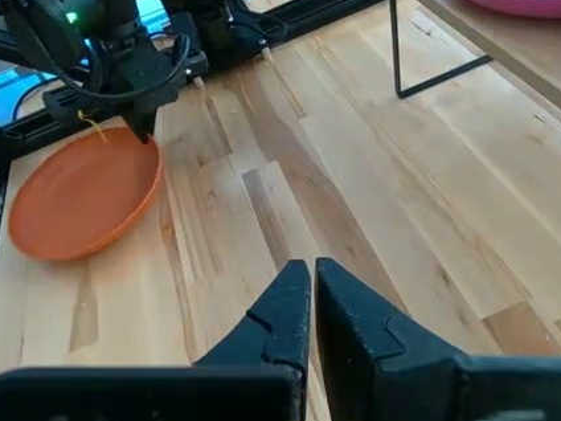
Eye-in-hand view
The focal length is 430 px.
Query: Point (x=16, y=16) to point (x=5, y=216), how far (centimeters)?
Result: 31.7 centimeters
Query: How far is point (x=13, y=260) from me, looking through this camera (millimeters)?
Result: 500 millimeters
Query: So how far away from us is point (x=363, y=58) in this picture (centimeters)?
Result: 56.2 centimeters
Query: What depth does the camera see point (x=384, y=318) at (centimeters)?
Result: 7.3 centimeters
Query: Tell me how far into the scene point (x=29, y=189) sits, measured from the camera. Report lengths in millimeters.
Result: 544 millimeters
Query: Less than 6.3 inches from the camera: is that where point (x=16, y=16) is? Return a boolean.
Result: false
